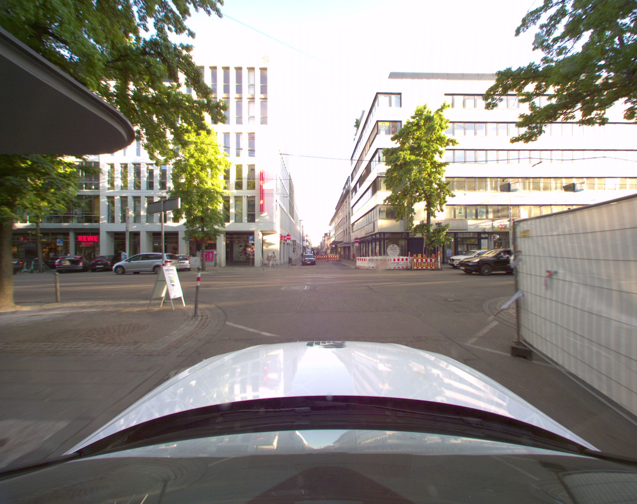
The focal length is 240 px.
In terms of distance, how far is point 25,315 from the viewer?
6.04 m

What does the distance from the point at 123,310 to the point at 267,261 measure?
22399mm

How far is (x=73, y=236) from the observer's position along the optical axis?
25382 mm

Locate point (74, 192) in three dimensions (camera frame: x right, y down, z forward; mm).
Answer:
(-7399, -1699, 7095)

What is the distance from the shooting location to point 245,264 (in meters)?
29.0

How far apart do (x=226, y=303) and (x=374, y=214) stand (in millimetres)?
23813

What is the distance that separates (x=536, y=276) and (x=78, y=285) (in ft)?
59.4

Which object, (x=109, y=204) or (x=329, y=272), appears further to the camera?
(x=109, y=204)

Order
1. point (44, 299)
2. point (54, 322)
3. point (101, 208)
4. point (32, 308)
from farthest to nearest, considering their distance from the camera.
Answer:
1. point (101, 208)
2. point (44, 299)
3. point (32, 308)
4. point (54, 322)

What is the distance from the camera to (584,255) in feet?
7.87

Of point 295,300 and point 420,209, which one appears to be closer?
point 295,300

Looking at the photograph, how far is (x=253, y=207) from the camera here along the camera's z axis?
2601 centimetres

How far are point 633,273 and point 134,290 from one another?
45.6ft

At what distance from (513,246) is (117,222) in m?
32.6

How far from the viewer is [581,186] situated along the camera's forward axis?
26769 mm

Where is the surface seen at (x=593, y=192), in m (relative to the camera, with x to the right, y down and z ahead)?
(30.57, -6.47, 26.91)

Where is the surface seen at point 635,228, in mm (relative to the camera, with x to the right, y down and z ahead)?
(2443, -170, 1863)

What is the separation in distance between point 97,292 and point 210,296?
5.15 m

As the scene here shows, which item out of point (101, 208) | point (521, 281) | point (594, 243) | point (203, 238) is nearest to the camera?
point (594, 243)

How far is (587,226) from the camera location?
2.33 metres

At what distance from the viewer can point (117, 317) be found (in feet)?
18.7

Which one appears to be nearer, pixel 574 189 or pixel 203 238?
pixel 203 238

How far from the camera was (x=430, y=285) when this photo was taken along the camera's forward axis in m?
11.1
